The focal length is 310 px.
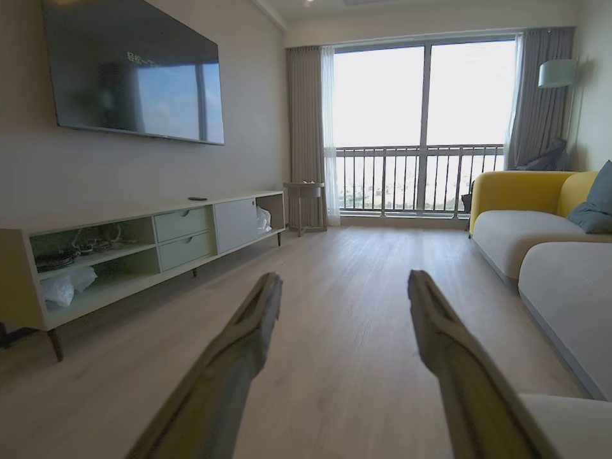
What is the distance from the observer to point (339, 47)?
3490mm

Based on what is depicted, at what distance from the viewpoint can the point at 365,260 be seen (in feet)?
7.57

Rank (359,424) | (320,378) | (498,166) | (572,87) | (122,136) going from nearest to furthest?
(359,424) < (320,378) < (122,136) < (572,87) < (498,166)

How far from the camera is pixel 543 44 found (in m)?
2.81

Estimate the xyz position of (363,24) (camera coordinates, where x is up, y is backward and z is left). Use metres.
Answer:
(2.165, -3.272, -0.611)

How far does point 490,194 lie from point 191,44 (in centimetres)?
243.2

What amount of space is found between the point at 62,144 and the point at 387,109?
3.03 metres

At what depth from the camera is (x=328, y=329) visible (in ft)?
4.46

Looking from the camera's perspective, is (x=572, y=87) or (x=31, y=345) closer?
(x=31, y=345)

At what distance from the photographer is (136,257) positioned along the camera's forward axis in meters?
1.63

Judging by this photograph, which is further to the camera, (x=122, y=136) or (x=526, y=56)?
(x=526, y=56)

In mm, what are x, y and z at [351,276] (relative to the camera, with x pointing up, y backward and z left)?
(-306, -1986, -293)

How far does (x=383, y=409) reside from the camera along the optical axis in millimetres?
885

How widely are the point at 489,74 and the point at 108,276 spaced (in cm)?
377.8

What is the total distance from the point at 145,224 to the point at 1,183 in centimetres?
51.8

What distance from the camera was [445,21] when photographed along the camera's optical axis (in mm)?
3019

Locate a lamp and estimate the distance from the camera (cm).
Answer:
[556,72], 259.6 cm

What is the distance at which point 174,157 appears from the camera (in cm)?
212.6
